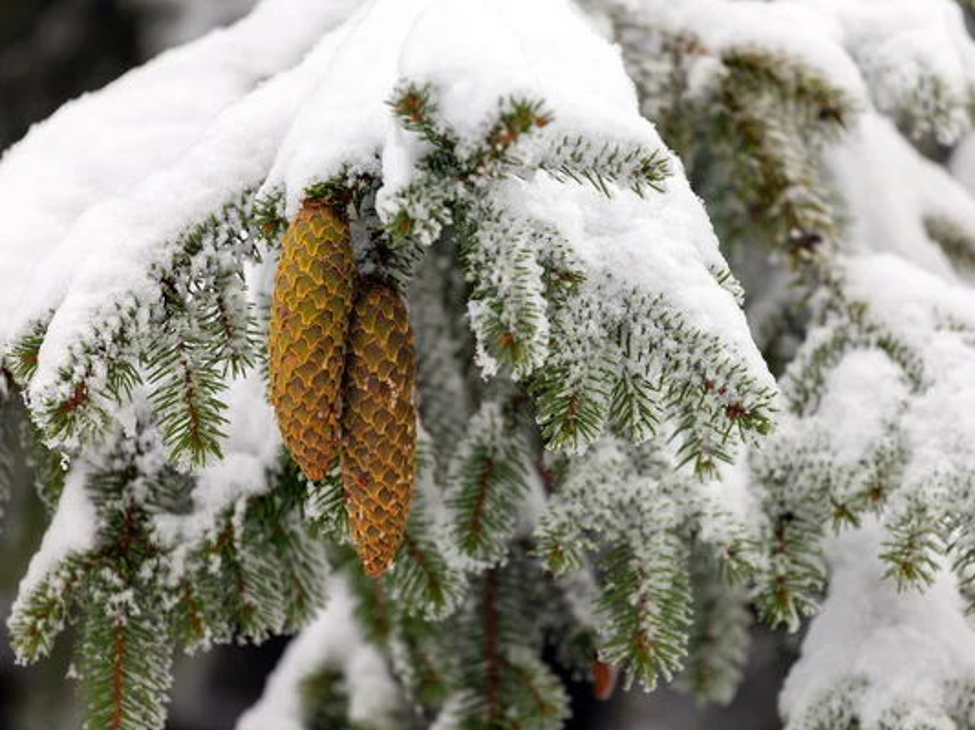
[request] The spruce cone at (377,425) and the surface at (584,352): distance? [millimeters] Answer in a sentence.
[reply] The spruce cone at (377,425) and the surface at (584,352) sit about 93 millimeters from each other.
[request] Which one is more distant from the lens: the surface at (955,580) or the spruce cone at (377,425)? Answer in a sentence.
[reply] For the surface at (955,580) versus the spruce cone at (377,425), the deeper object is the surface at (955,580).
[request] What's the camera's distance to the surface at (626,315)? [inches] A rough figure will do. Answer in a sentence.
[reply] From the viewpoint of this photo, the surface at (626,315) is 23 inches away.
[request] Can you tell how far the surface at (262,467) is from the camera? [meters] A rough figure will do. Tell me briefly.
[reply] The surface at (262,467) is at a depth of 0.73 meters.
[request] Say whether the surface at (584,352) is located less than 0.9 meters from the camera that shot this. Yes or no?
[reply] yes
